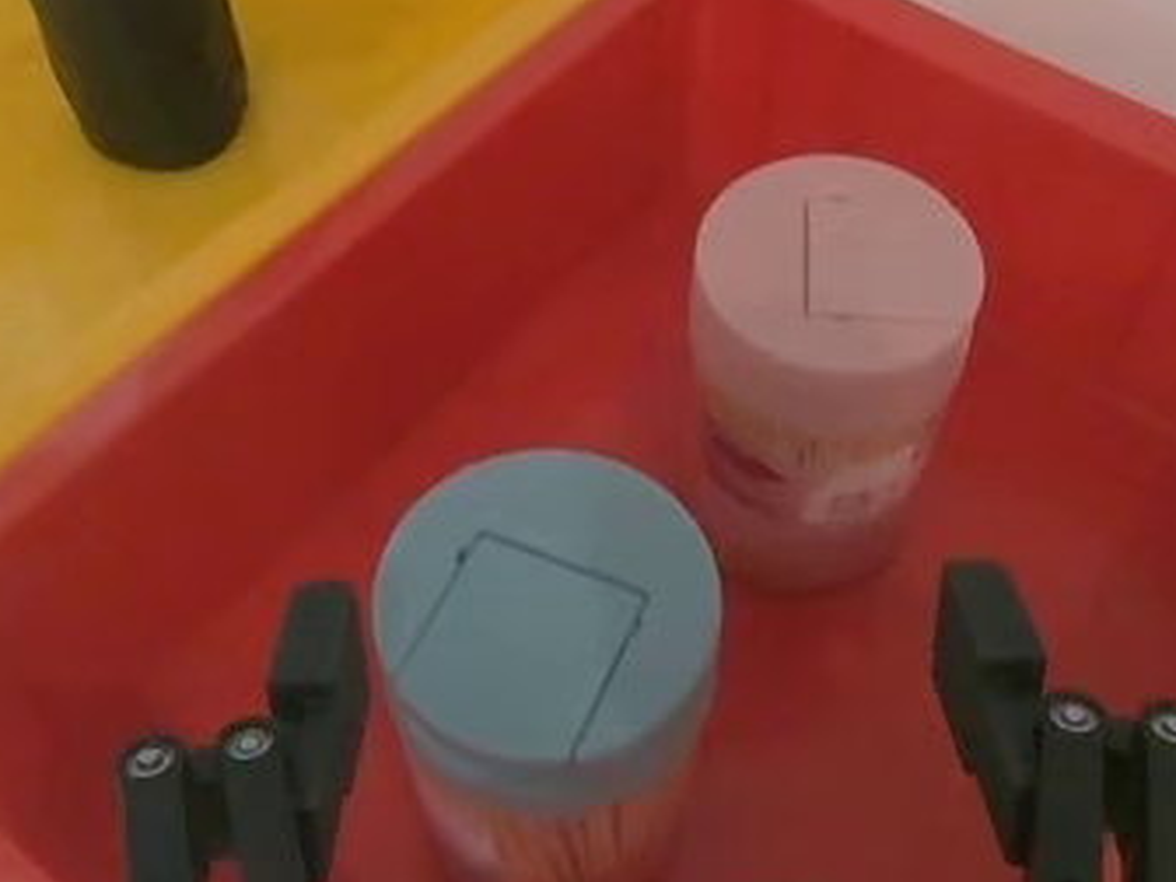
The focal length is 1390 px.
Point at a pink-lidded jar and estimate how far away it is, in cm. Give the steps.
Location: (834, 358)
Edges: (698, 372), (957, 372)
Size in pixels = 957 − 698 = 259 px
Actual size ≈ 4.4 cm
Depth = focal length × actual size ÷ size in pixels = 1390 × 4.4 ÷ 259 = 23.6 cm
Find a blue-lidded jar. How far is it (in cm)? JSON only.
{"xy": [540, 649], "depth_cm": 19.1}
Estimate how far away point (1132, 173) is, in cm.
27.6
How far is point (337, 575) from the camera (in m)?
0.289
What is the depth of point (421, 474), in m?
0.305
